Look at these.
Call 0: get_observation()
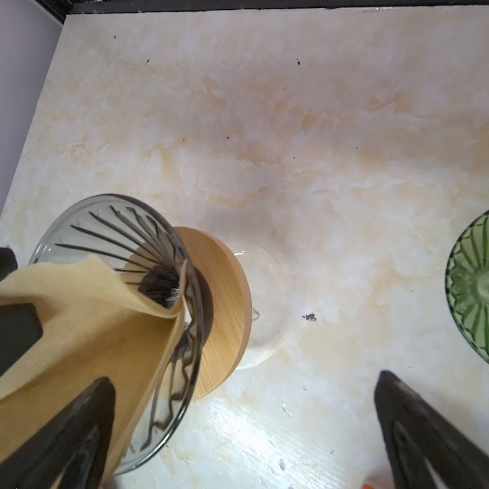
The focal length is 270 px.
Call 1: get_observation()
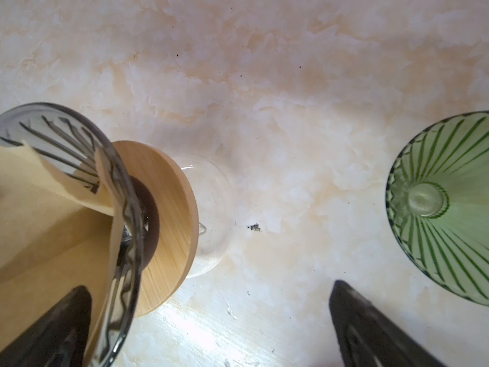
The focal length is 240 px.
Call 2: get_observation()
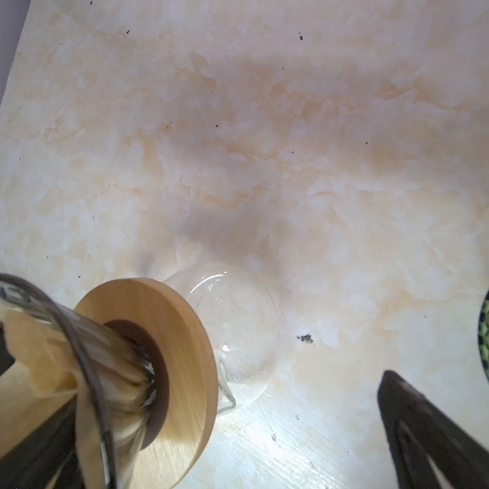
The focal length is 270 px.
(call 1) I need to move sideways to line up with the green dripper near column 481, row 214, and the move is twenty-one centimetres to the right.
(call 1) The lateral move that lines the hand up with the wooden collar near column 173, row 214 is two centimetres to the left.
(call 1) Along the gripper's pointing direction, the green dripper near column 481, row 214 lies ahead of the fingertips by eight centimetres.
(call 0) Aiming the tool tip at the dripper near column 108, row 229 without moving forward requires seven centimetres to the left and three centimetres up.
